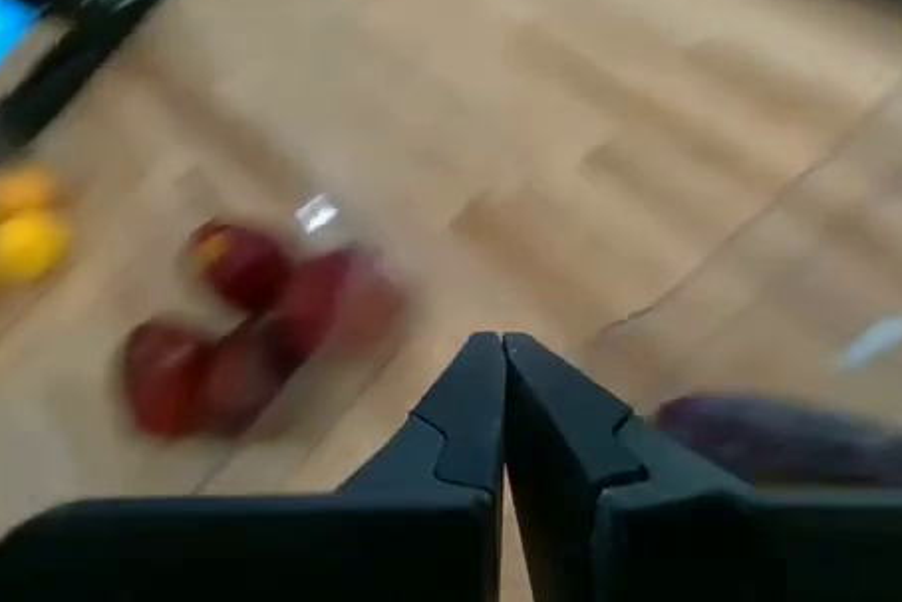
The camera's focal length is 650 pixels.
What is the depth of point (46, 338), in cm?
57.8
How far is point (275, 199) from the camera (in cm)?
52.6
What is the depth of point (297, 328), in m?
0.395
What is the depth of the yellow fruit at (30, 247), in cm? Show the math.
True size: about 5.7 cm
Endpoints: (11, 219), (47, 273)
Size in the image = sqrt((47 - 11)^2 + (273 - 219)^2) = 65 px
Distance = focal length * true size / size in the image = 650 * 5.7 / 65 = 57.0 cm
